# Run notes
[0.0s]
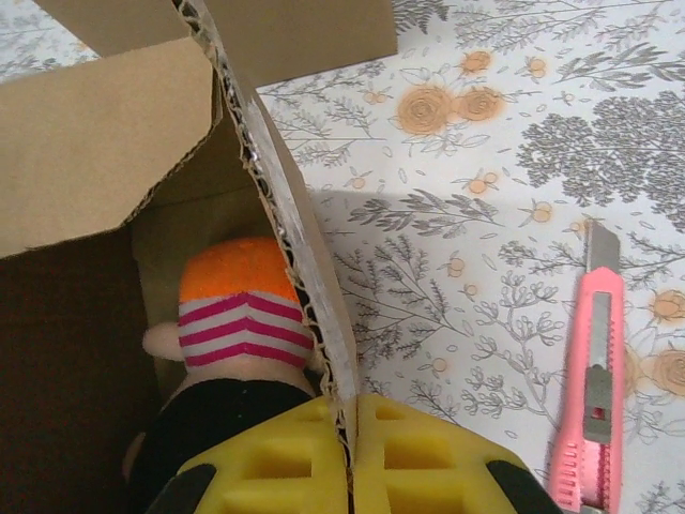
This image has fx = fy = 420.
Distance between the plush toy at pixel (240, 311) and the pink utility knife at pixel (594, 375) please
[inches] About 8.1 in
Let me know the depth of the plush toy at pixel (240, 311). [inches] About 8.4 in
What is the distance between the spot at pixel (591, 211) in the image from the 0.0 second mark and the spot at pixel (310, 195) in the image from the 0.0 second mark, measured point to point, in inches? About 8.0 in
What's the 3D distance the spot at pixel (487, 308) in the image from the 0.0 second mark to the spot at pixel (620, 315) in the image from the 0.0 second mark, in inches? About 3.0 in
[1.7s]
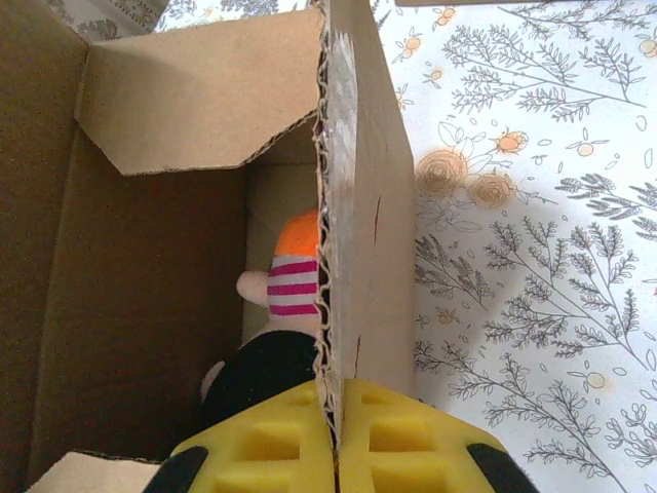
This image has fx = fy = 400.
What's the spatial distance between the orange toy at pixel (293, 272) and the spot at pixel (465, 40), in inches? About 10.0 in
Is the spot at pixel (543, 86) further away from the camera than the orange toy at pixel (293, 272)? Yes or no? Yes
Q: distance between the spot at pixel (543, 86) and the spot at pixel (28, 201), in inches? About 12.6 in
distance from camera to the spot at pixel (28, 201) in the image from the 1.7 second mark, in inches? About 5.8 in
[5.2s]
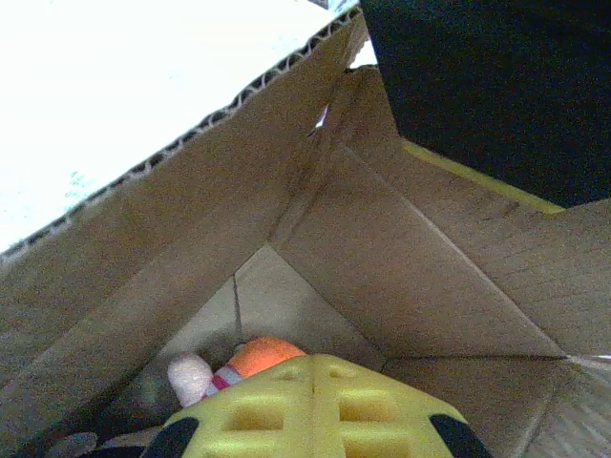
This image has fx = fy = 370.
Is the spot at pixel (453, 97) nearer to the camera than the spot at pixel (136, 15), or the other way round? The spot at pixel (453, 97)
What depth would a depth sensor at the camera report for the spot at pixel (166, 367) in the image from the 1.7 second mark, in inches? About 8.7 in
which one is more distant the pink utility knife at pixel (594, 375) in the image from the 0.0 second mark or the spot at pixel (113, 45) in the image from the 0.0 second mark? The spot at pixel (113, 45) in the image from the 0.0 second mark
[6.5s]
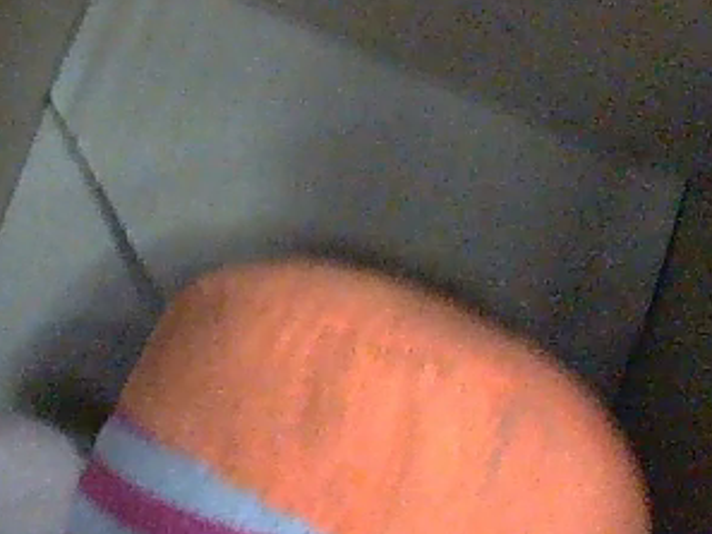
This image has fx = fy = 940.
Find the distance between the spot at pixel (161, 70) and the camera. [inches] About 7.7 in
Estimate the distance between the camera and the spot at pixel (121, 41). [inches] About 7.7 in
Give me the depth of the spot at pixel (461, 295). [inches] About 8.1 in
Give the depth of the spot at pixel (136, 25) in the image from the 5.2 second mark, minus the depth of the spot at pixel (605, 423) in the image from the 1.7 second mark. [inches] 5.6 in
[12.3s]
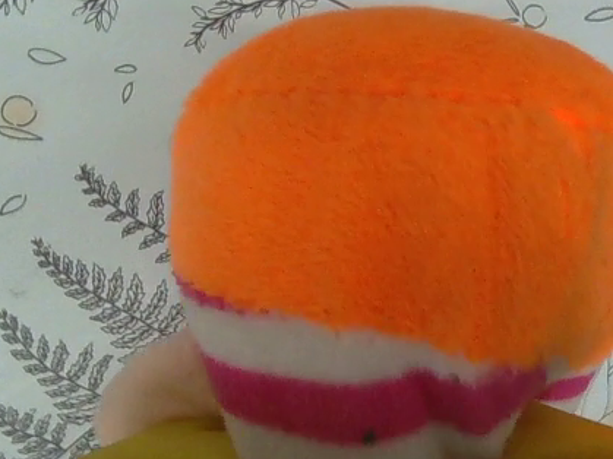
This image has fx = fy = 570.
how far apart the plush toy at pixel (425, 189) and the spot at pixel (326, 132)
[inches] About 0.5 in
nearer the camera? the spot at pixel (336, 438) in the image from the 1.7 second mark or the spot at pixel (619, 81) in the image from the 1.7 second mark The spot at pixel (336, 438) in the image from the 1.7 second mark
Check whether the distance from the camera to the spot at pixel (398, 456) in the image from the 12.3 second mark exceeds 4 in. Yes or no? No
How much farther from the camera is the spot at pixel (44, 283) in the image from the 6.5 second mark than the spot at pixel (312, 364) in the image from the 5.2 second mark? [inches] 4.3 in
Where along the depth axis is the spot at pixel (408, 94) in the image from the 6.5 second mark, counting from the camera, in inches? About 8.1 in
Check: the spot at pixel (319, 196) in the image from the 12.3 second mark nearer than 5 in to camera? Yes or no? Yes
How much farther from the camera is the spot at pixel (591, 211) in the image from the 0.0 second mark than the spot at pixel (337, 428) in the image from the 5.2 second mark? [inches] 8.6 in
